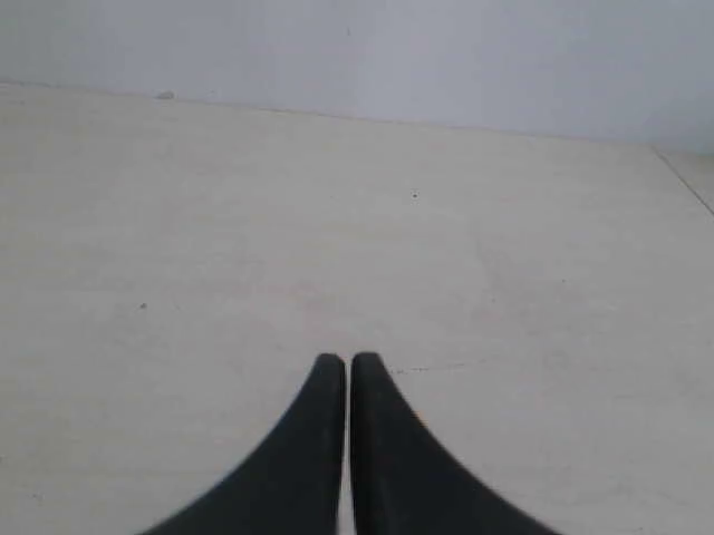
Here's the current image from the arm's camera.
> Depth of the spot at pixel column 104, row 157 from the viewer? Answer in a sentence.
The camera sees the spot at pixel column 104, row 157 at a depth of 0.521m.
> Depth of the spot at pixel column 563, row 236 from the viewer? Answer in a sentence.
The camera sees the spot at pixel column 563, row 236 at a depth of 0.487m.
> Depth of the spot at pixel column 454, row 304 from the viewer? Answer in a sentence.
The camera sees the spot at pixel column 454, row 304 at a depth of 0.397m.
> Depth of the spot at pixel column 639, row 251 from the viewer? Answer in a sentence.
The camera sees the spot at pixel column 639, row 251 at a depth of 0.479m.
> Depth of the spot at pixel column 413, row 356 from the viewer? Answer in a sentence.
The camera sees the spot at pixel column 413, row 356 at a depth of 0.351m.
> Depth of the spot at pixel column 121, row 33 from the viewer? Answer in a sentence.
The camera sees the spot at pixel column 121, row 33 at a depth of 0.601m.
